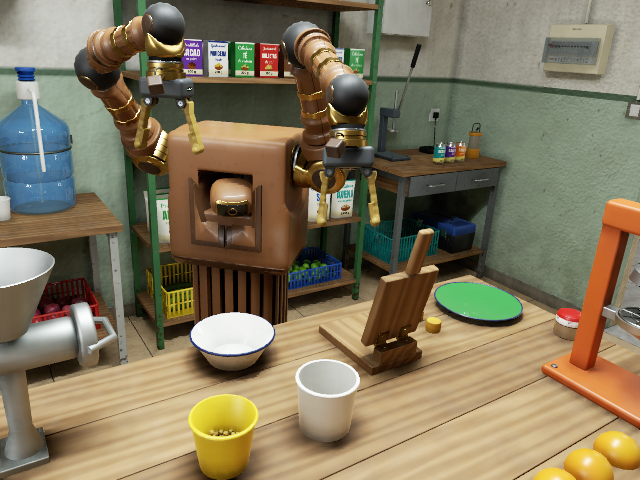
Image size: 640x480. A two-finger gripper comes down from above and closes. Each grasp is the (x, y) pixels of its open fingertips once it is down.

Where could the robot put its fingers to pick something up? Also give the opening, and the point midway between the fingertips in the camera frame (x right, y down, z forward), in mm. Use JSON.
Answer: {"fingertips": [[421, 326], [444, 330]], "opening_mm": 54, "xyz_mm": [270, 211, 1260]}

